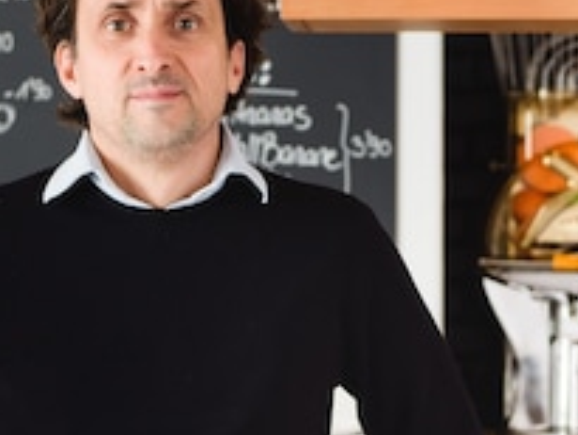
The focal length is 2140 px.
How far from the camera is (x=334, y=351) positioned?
2201mm

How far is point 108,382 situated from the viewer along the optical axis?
212 centimetres

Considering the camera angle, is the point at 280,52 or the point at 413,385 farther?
the point at 280,52

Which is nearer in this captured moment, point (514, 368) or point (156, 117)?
point (156, 117)

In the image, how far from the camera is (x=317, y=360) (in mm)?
2177

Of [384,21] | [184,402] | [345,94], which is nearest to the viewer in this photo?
[184,402]

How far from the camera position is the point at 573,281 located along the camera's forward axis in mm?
4729

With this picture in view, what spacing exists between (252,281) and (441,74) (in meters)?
2.37

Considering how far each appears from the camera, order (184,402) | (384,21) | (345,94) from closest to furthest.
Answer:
(184,402)
(384,21)
(345,94)

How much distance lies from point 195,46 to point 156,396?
373mm

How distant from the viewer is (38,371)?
214 centimetres

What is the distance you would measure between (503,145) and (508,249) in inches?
16.4

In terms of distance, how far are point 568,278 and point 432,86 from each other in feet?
1.88

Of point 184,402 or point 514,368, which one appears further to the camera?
point 514,368

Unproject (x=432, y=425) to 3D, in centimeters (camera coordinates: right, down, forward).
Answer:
(15, 22, 223)

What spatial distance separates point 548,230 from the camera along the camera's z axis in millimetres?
4739

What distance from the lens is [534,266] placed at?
15.5ft

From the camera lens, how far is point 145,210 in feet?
7.22

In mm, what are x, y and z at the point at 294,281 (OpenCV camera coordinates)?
(6, 65, 2186)

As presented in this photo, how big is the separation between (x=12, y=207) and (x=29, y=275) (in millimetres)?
86

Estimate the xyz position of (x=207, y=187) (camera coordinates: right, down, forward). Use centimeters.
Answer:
(-8, -3, 223)

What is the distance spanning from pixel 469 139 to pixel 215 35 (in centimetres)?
301

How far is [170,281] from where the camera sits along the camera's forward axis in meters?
2.16
